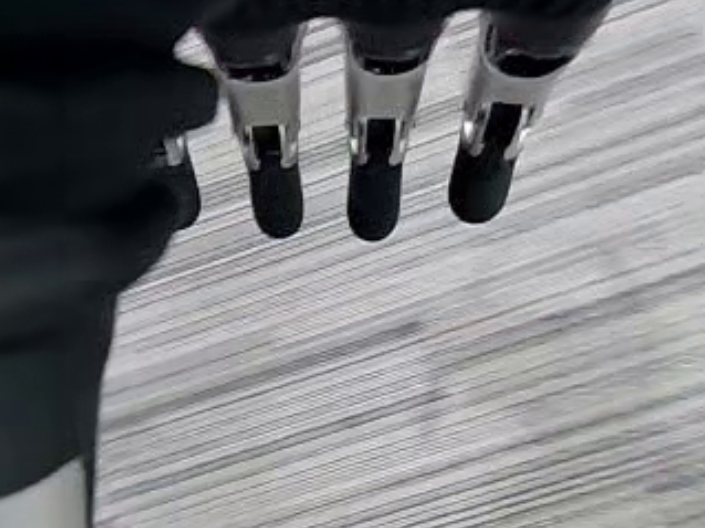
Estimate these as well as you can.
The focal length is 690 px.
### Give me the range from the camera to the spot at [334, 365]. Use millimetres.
626 millimetres

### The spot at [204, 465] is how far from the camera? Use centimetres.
60.0 centimetres

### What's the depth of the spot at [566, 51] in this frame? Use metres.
0.132 metres

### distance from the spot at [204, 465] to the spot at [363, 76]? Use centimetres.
50.9 centimetres

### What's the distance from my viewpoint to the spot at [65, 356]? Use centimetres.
6.7 centimetres

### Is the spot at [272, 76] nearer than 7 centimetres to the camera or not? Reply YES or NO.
NO

